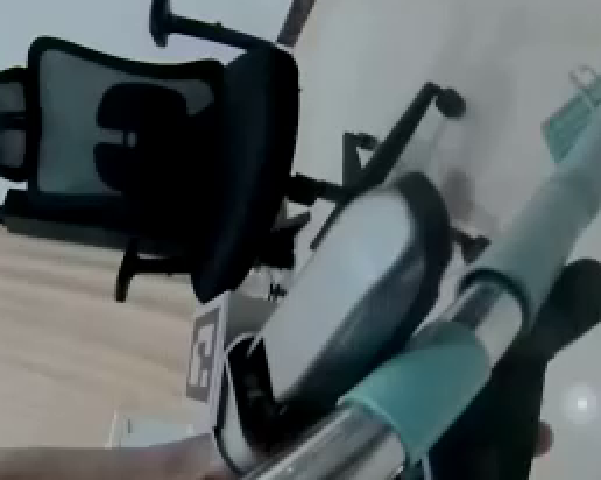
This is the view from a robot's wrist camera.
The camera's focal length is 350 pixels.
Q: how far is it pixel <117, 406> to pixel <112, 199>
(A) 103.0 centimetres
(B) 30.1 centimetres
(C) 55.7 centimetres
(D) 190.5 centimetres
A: (A)
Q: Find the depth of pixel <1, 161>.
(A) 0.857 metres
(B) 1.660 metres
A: (A)
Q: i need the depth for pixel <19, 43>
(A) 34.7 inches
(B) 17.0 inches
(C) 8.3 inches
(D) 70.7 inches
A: (D)
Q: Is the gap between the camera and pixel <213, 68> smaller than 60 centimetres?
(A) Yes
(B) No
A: (B)
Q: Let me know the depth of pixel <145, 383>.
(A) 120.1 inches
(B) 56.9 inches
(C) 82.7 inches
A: (B)
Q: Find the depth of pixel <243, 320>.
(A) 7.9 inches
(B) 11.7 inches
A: (A)
